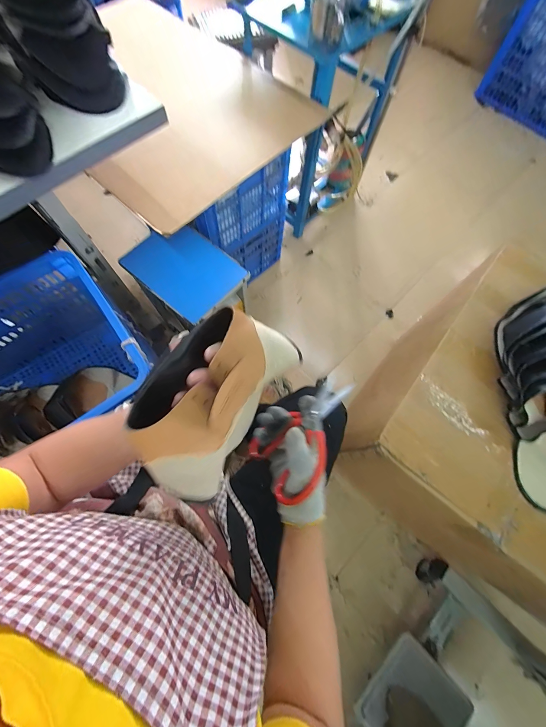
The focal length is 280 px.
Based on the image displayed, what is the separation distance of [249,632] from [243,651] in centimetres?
2.5

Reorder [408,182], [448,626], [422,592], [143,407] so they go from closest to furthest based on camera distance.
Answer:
1. [143,407]
2. [448,626]
3. [422,592]
4. [408,182]

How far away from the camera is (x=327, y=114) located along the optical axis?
0.86m

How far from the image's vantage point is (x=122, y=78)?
595 millimetres

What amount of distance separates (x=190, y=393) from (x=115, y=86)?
2.350 ft

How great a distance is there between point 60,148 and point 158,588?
0.73 meters

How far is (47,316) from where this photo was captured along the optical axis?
0.80m

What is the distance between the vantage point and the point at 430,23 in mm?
1798

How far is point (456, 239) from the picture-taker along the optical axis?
1444 millimetres

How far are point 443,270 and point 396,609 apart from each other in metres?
1.40

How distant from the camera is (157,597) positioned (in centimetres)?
20.5

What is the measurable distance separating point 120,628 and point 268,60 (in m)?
1.79

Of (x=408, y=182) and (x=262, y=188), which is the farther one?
(x=408, y=182)

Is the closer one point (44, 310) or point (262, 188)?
point (44, 310)

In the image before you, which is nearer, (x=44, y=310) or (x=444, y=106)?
(x=44, y=310)

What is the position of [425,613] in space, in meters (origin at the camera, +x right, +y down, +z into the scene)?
(0.485, 0.799, 0.897)

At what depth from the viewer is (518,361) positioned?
50.8cm

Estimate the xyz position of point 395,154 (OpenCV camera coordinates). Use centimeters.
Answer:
(70.9, -121.4, 163.0)

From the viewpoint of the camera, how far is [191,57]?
0.92 metres

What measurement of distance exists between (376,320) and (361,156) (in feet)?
2.49

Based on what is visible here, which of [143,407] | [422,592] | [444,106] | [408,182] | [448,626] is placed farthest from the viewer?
[444,106]

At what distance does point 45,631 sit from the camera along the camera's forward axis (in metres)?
0.17

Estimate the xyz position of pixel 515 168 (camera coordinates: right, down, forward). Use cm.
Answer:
(146.3, -117.6, 169.4)
